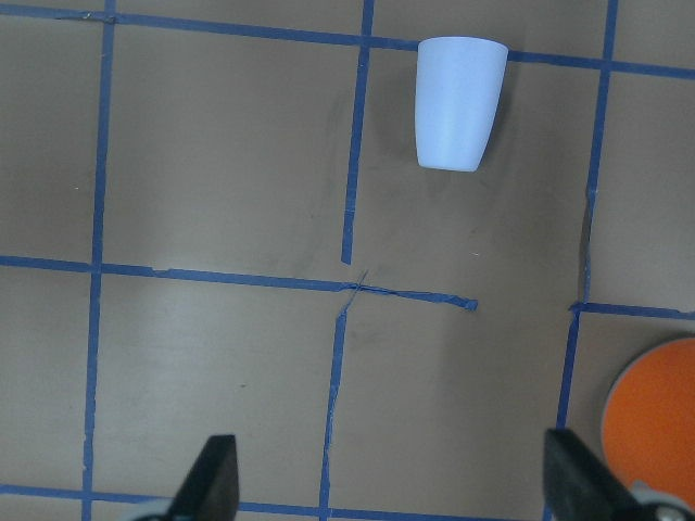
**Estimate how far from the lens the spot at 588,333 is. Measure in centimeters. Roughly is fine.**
In this image, the depth of the spot at 588,333 is roughly 51 centimeters.

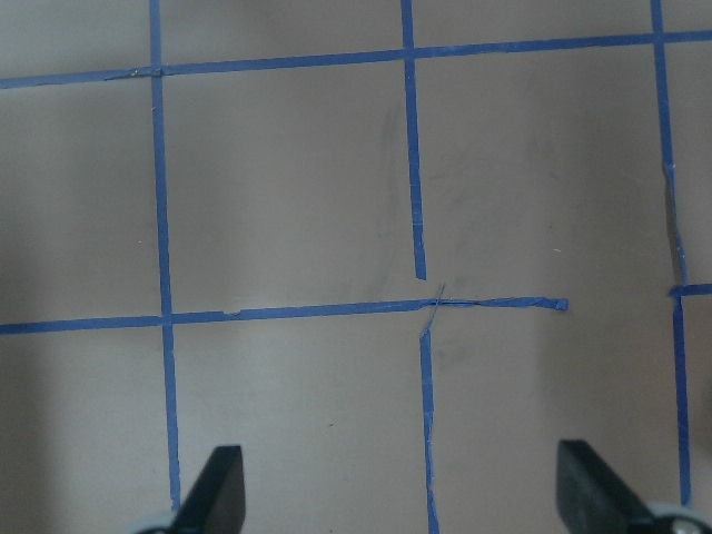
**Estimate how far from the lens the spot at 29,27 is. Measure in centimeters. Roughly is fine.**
In this image, the depth of the spot at 29,27 is roughly 50 centimeters.

